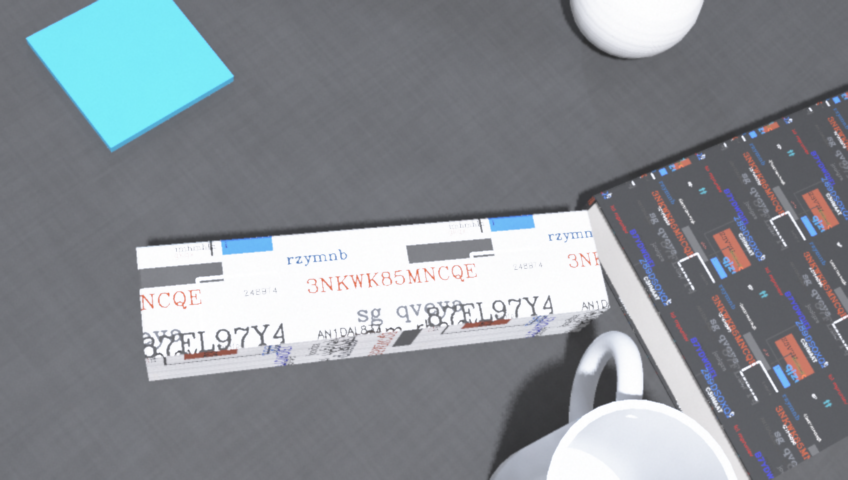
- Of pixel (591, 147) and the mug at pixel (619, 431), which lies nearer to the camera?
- The mug at pixel (619, 431), I think.
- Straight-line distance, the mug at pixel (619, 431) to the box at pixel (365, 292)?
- Best guess: 11.7 cm.
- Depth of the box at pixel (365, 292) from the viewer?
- Around 41.6 cm.
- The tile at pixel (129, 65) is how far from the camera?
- 46.9 cm.
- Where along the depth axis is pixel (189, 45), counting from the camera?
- The camera is 47.9 cm from pixel (189, 45).
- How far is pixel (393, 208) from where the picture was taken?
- Roughly 47.7 cm from the viewpoint.
